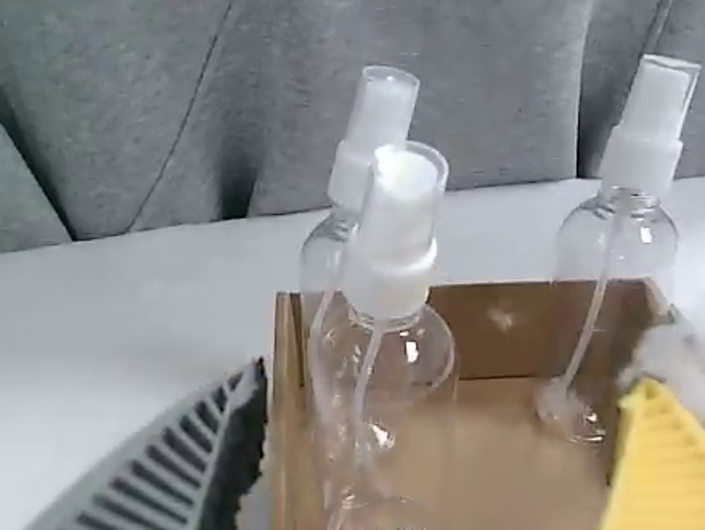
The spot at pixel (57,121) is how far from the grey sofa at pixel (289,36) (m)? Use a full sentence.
The actual distance between the grey sofa at pixel (289,36) and the spot at pixel (57,121) is close to 0.145 m.
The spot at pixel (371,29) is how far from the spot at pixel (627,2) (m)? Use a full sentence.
The actual distance between the spot at pixel (627,2) and the spot at pixel (371,29) is close to 0.157 m.
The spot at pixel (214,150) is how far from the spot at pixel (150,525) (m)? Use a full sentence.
The actual distance between the spot at pixel (150,525) and the spot at pixel (214,150) is close to 0.372 m.
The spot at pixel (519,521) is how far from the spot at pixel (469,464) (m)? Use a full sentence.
The actual distance between the spot at pixel (469,464) and the spot at pixel (519,521) is close to 0.030 m.
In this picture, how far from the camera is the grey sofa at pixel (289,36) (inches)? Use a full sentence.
In camera coordinates, the grey sofa at pixel (289,36) has a depth of 15.8 in.
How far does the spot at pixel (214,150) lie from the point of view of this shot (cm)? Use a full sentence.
Looking through the camera, the spot at pixel (214,150) is about 44.0 cm away.
